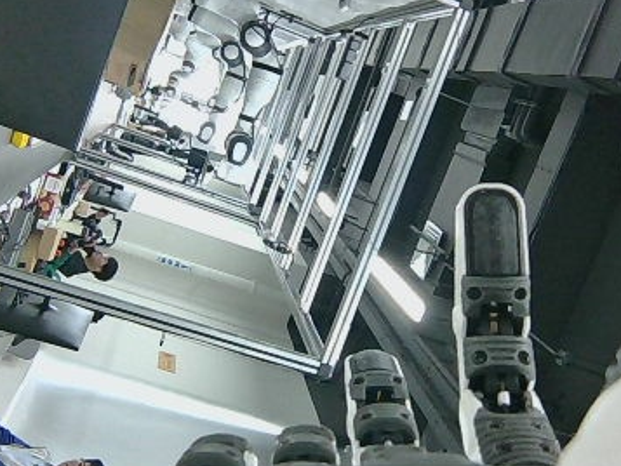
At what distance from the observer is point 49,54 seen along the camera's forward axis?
0.729 m

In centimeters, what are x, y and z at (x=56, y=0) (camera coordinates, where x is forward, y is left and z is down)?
(72.0, 22.7, -20.7)

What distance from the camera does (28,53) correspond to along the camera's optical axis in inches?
28.65

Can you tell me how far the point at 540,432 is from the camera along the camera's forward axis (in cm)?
17.1

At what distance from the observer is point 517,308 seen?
200 millimetres

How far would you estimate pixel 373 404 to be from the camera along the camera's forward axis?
7.85 inches

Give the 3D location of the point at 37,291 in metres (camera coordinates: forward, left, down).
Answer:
(2.312, 0.776, 0.165)

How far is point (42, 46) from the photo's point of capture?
0.727m

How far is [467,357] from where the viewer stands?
19.9cm

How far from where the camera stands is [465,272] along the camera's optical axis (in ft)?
0.673

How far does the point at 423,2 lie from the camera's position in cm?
266.6

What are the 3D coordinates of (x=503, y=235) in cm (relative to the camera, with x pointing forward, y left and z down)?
(20.8, -5.0, 0.1)
